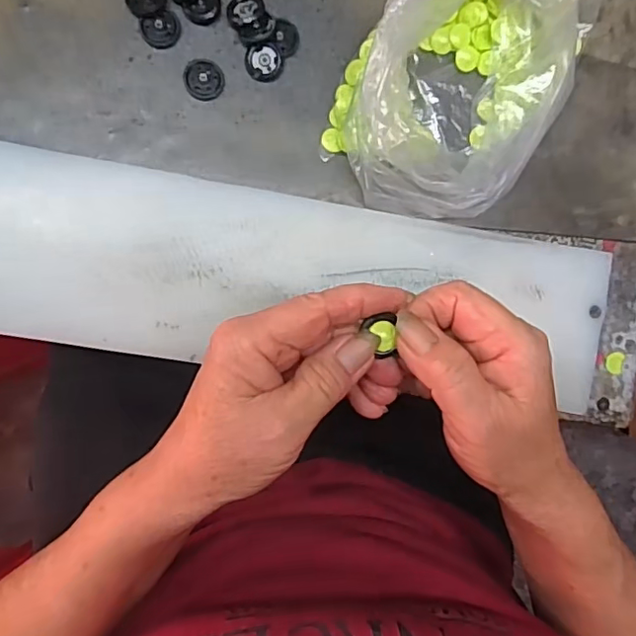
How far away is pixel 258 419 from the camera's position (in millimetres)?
213

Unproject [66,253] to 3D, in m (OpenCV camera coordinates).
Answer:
(-0.126, -0.032, 0.278)

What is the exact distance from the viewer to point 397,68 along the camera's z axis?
0.27m

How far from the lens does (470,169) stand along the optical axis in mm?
293

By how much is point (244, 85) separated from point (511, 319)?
0.602ft

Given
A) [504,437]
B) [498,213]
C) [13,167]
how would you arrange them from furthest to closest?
[498,213], [13,167], [504,437]

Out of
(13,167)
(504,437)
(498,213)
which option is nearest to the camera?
(504,437)

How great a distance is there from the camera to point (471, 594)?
0.29m

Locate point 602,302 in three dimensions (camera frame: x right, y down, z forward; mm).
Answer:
(162, -9, 315)

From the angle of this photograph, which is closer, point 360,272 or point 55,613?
point 55,613

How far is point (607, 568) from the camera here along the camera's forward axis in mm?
259

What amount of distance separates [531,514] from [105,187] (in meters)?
0.26

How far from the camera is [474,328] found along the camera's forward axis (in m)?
0.23

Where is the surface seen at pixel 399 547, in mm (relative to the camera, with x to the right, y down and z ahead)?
(47, 131, 317)

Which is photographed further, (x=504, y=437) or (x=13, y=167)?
(x=13, y=167)

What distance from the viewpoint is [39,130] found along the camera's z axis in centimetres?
28.0

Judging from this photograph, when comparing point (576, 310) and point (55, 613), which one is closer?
point (55, 613)

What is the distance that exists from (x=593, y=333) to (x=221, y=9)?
269 millimetres

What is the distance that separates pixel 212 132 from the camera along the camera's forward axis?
0.956 feet

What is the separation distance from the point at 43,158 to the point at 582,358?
0.31 meters

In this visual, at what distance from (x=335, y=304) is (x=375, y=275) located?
3.01 inches

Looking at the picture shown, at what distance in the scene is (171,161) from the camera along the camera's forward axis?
0.29 meters

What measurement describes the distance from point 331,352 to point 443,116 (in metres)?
0.16
